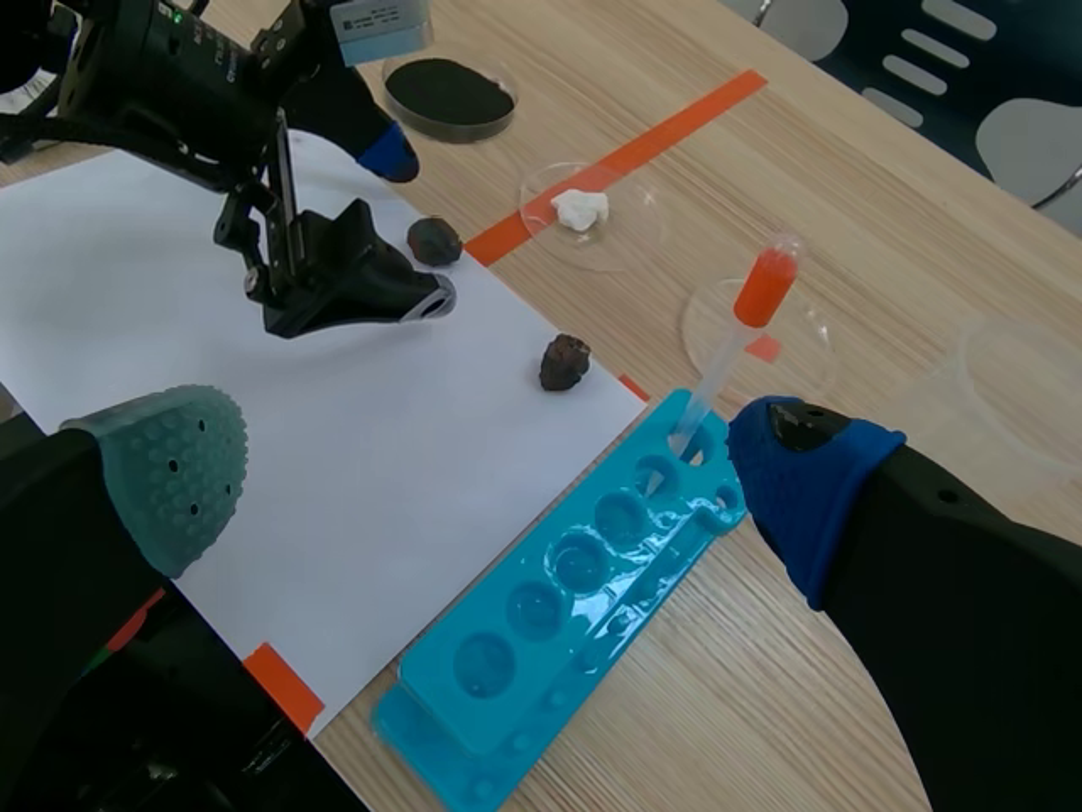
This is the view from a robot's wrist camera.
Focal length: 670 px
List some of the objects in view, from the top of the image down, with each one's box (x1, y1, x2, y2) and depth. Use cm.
1. dark blue chair: [815, 0, 1082, 178]; 101.6 cm
2. clear petri dish: [382, 42, 519, 144]; 43.2 cm
3. clear plastic container: [382, 42, 519, 144]; 46.0 cm
4. black powder: [385, 58, 516, 140]; 43.2 cm
5. white paper sheet: [0, 135, 642, 734]; 29.6 cm
6. clear petri dish: [519, 161, 664, 272]; 40.5 cm
7. white chunk: [551, 189, 609, 233]; 38.7 cm
8. dark brown rock: [407, 217, 463, 267]; 34.6 cm
9. dropper with orange bulb: [669, 233, 805, 458]; 17.9 cm
10. clear petri dish: [681, 279, 839, 418]; 38.1 cm
11. clear plastic container: [872, 316, 1082, 509]; 39.4 cm
12. dark brown rock: [539, 333, 590, 391]; 32.2 cm
13. blue test tube rack: [374, 391, 746, 812]; 19.1 cm

